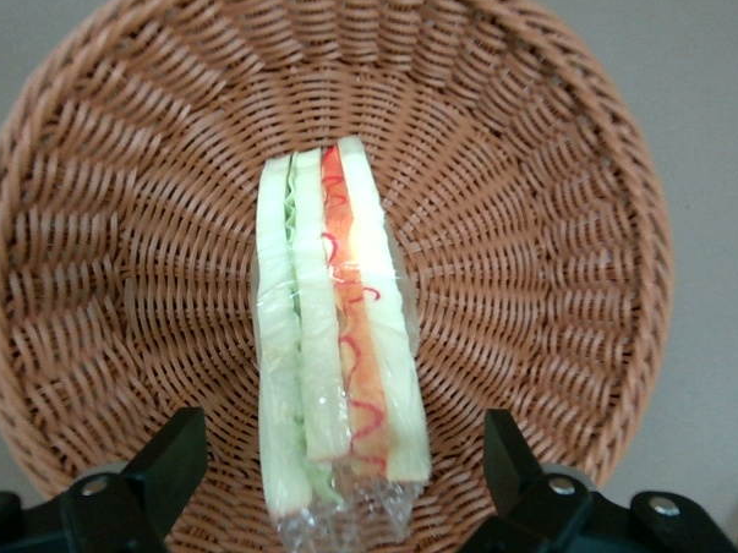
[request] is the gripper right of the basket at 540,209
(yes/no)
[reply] no
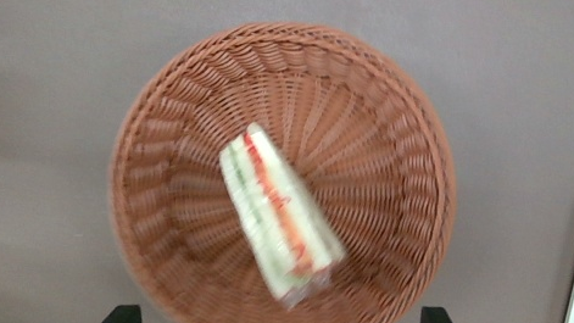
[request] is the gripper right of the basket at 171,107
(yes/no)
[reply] yes
